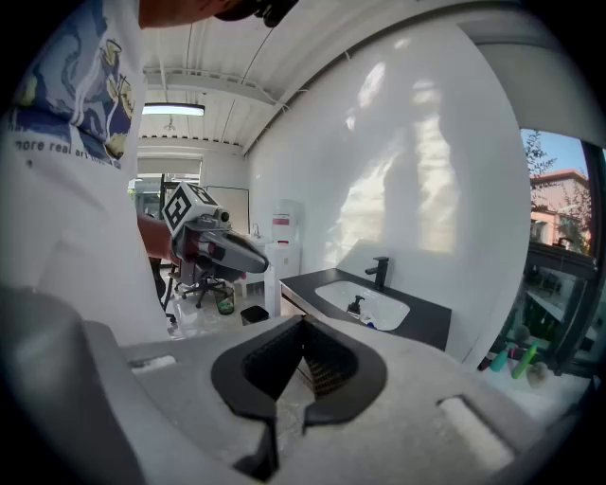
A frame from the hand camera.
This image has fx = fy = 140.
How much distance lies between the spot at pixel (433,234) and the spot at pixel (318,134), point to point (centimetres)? 126.8
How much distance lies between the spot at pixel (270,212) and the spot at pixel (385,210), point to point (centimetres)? 168.1
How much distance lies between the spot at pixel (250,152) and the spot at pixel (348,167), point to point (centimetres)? 311.7
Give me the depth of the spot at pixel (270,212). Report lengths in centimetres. 209.8
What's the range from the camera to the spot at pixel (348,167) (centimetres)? 94.7
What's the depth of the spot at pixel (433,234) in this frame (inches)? 22.0
